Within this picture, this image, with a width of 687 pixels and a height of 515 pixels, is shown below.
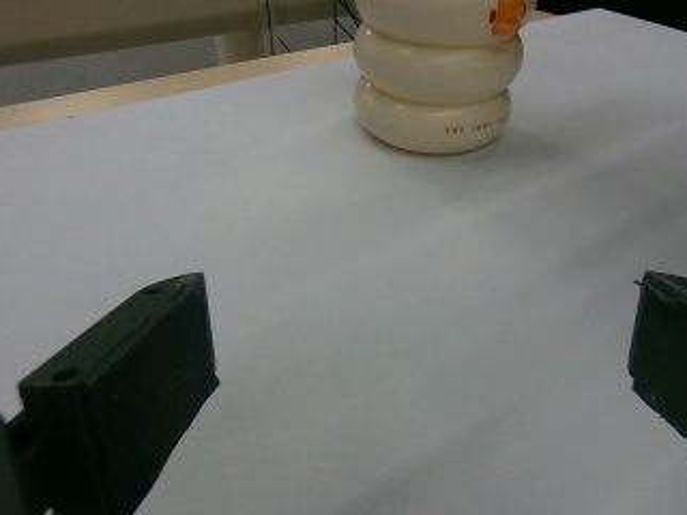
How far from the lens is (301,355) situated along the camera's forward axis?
18.1 cm

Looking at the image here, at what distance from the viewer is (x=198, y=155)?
29.3 centimetres

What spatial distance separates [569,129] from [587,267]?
14.8 centimetres

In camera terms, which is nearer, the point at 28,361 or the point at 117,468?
the point at 117,468

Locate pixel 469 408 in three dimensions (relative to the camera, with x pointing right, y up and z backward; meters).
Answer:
(0.045, -0.054, -0.162)

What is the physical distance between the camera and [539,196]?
258mm

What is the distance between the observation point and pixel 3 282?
21.4 centimetres

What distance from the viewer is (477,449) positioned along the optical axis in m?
0.151

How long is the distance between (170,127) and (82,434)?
295 mm

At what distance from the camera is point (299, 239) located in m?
0.233

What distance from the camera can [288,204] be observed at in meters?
0.255

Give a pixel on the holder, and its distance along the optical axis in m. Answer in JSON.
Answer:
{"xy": [434, 91], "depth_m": 0.256}

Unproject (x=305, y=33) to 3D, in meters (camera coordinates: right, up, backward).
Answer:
(-0.138, 0.844, -1.765)

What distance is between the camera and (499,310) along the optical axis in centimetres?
19.6

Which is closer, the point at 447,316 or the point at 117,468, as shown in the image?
the point at 117,468

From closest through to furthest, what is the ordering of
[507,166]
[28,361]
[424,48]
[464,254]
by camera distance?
[28,361] → [464,254] → [424,48] → [507,166]

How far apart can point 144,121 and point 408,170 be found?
18.6 centimetres

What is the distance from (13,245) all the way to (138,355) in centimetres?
20.6
